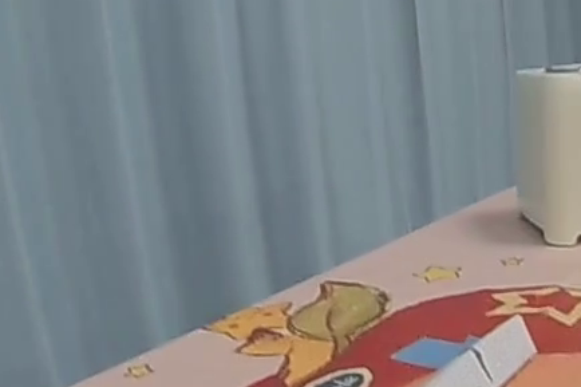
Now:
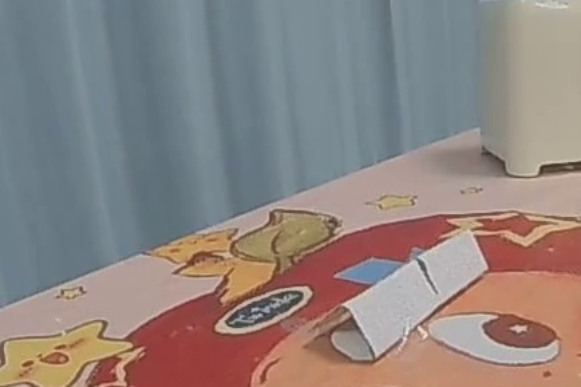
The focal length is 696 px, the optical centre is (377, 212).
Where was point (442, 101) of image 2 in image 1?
[471, 148]
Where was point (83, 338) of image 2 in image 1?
out of view
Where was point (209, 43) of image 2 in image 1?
[246, 99]
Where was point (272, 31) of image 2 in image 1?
[306, 85]
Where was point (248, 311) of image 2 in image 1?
out of view
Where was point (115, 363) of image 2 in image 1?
out of view
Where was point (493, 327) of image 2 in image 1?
out of view
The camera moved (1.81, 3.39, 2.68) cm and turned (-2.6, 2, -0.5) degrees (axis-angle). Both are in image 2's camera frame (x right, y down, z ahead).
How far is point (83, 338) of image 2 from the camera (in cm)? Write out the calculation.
Match in image 1: out of view, so can't triangulate
Estimated depth ≈ 35.8 cm
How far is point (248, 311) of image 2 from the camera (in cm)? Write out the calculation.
Match in image 1: out of view, so can't triangulate
Estimated depth ≈ 37.8 cm
